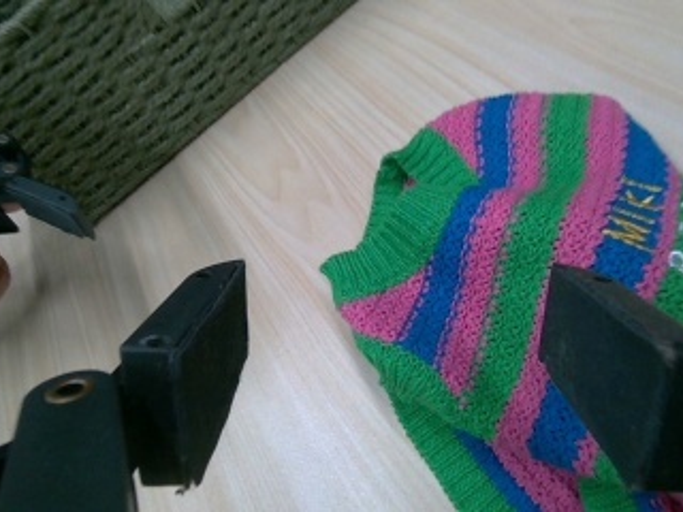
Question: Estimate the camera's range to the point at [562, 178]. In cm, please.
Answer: Roughly 18 cm

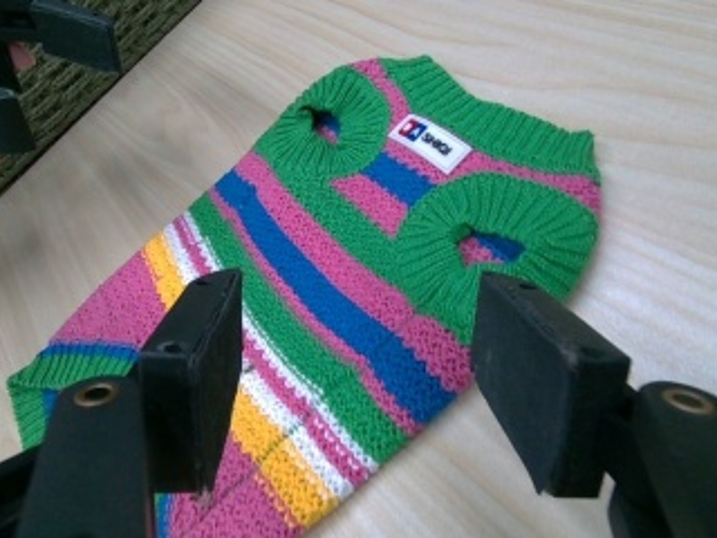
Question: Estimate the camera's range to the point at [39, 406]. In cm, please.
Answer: Roughly 22 cm

